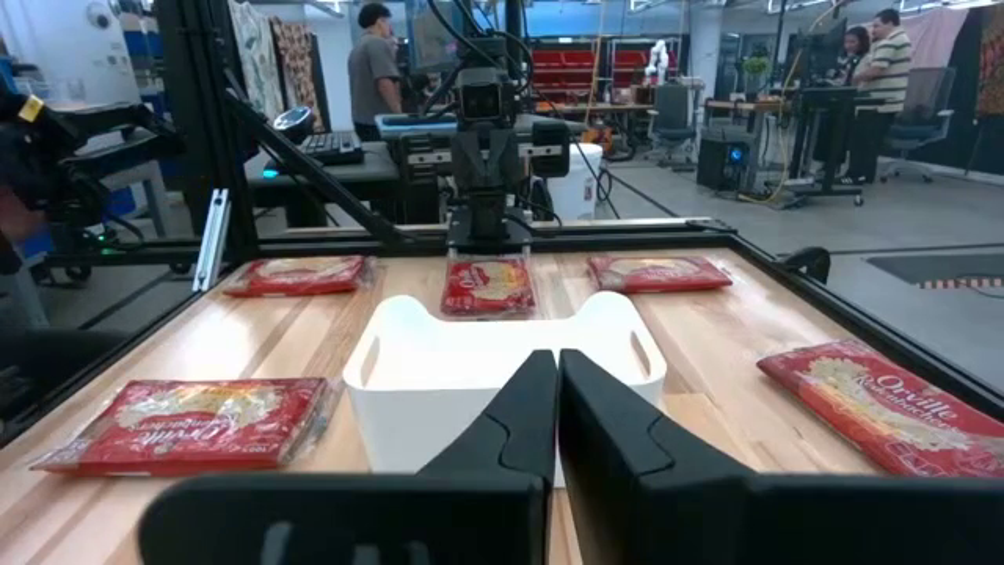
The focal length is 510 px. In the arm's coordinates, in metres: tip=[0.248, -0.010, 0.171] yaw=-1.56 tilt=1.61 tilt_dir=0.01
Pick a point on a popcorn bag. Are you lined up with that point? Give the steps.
Popcorn bag: at (890, 407)
Where the gripper would land if lowered straight down: below the image
Offset right in the image ≈ 0.264 m
Offset up in the image ≈ 0.223 m
Image right, in the arm's axes = (cos(yaw), sin(yaw)) = (cos(-1.56), sin(-1.56)) = (0.011, -1.000)
Image up, in the arm's axes = (-sin(yaw), cos(yaw)) = (1.000, 0.011)
Move = offset right · image right + offset up · image up = 0.264 · (0.011, -1.000) + 0.223 · (1.000, 0.011) = (0.226, -0.262) m
Goal = tip + move = (0.248, -0.010) + (0.226, -0.262) = (0.474, -0.272) m
Length of the move = √(0.226² + (-0.262)²) = 0.346 m
Lined up (within 0.02 m)? 0.346 ≥ 0.02, so no
